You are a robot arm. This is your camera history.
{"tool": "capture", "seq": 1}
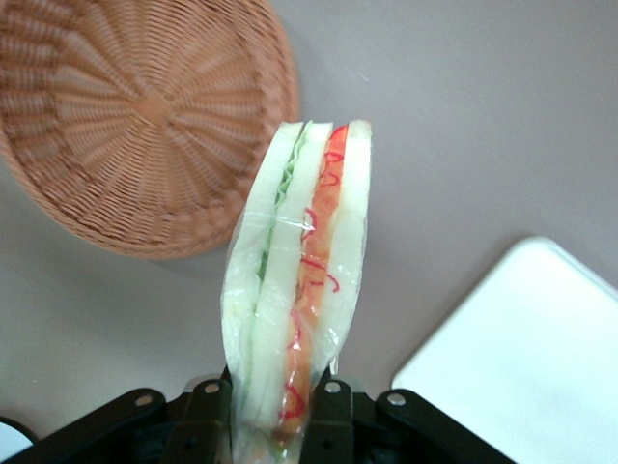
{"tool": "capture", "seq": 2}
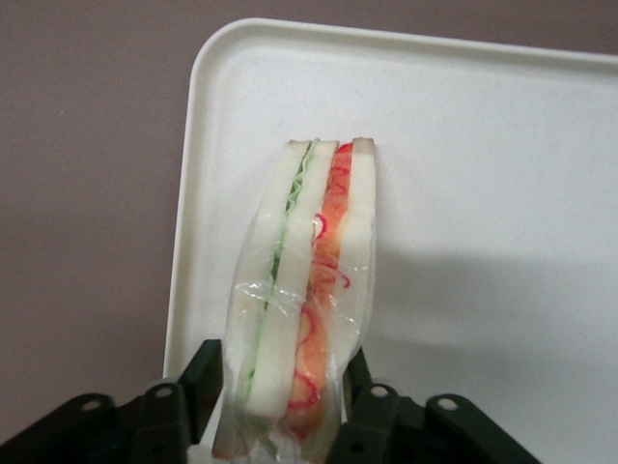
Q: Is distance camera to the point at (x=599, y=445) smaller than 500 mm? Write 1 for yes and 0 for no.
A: 1
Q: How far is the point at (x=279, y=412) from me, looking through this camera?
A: 123 mm
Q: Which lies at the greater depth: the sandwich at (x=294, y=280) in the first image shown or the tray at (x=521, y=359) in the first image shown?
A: the tray
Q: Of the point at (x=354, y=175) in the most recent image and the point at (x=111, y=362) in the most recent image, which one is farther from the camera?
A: the point at (x=111, y=362) in the most recent image
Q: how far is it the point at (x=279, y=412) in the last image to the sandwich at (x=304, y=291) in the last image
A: 42 mm
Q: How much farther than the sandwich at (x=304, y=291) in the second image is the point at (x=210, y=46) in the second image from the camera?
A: 51 mm
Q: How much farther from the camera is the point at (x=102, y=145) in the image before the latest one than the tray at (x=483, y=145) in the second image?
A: 198 mm
